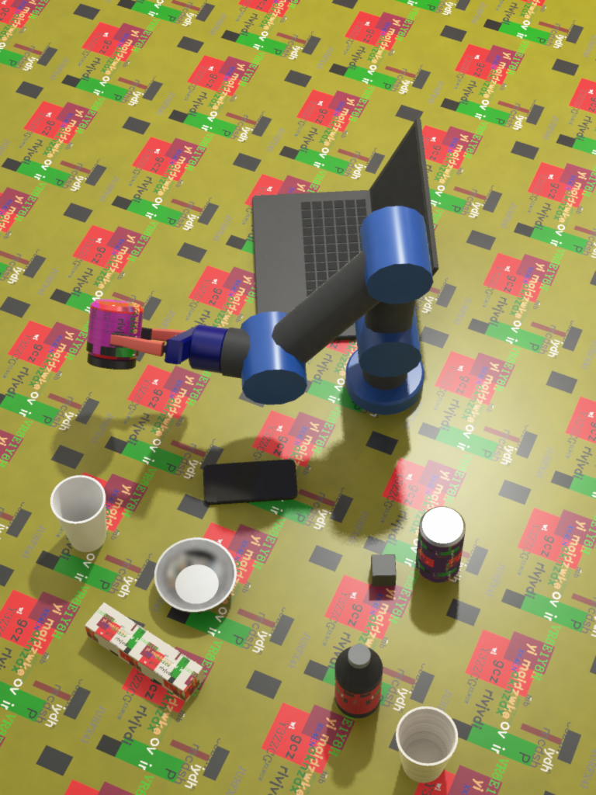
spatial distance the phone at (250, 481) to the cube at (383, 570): 26 cm
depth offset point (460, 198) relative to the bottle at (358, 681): 60 cm
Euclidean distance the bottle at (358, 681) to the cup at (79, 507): 52 cm
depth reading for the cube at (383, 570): 231 cm
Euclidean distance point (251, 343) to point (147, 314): 36 cm
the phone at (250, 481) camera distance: 243 cm
